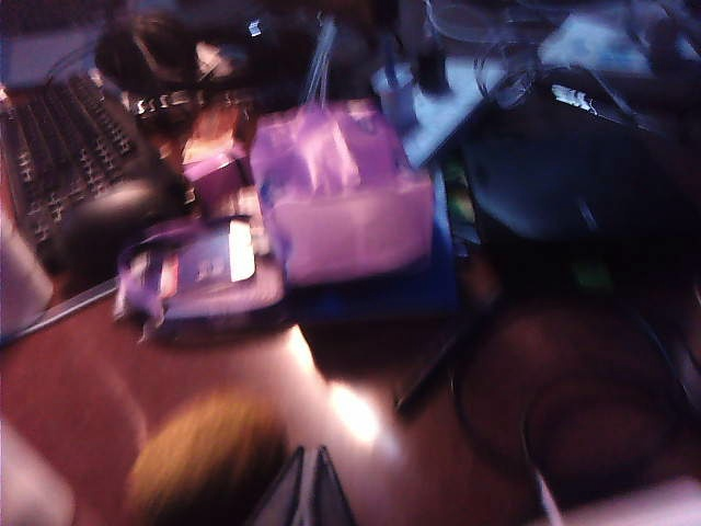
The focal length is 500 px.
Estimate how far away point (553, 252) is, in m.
0.326
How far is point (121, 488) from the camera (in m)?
0.265
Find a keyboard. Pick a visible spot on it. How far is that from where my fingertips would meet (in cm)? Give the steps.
Where the fingertips would meet: at (310, 455), depth ≈ 9.6 cm
Keyboard: at (71, 143), depth ≈ 56.1 cm
Ahead = object depth − fingertip depth = 56.1 − 9.6 = 46.5 cm
Right of the fingertips ≈ -31.1 cm
Down from the fingertips ≈ -17.0 cm
Straight-line distance = √(ahead² + right² + down²) = √(46.5² + (-31.1)² + (-17.0)²) = 58.5 cm
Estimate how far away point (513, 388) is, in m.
0.277
